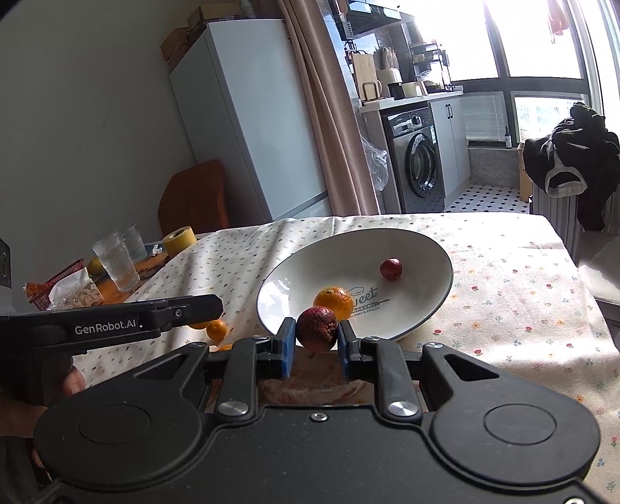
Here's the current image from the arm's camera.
the dark red fruit at pixel [317, 328] depth ... 5 inches
lens-to-white refrigerator at pixel [248, 116] distance ... 38 inches
farther from lens, the surface at [332, 439] or the surface at [198, 107] ... The surface at [198, 107]
